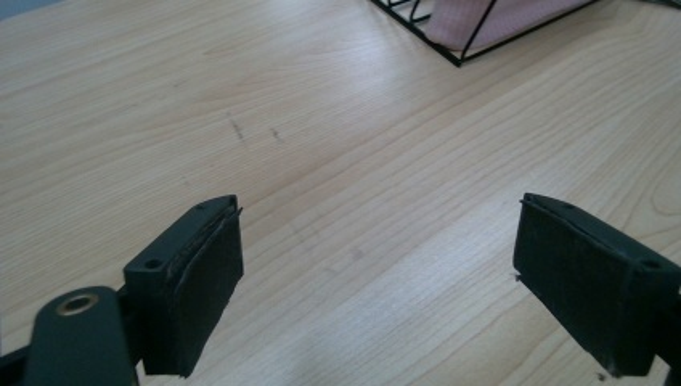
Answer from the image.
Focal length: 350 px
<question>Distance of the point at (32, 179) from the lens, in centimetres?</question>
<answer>The camera is 22.1 cm from the point at (32, 179).</answer>
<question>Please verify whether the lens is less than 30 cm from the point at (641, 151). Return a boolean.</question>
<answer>true</answer>
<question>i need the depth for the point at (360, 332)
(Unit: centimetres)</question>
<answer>Roughly 15.8 cm.</answer>
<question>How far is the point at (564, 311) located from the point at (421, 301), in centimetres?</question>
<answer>Somewhere around 8.9 cm.</answer>
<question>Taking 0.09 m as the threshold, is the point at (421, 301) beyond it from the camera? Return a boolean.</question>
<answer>true</answer>
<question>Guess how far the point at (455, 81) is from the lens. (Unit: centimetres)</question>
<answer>The camera is 24.9 cm from the point at (455, 81).</answer>
